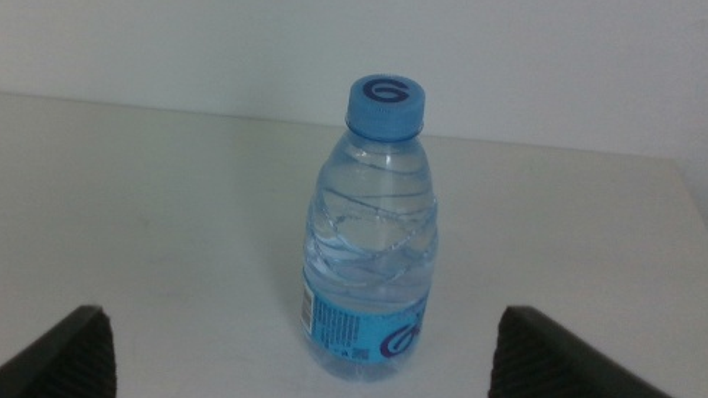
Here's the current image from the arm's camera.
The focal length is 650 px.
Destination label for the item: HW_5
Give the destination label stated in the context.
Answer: HW_5
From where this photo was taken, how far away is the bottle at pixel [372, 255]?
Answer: ~287 millimetres
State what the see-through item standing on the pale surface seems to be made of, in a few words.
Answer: Clear plastic
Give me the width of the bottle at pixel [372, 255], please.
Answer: ~59 millimetres
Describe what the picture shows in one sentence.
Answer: A clear plastic water bottle with a blue cap and blue label stands on a pale surface in front of a plain light wall, with two dark gripper fingers at the lower edges.
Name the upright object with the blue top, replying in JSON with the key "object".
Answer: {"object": "water bottle"}
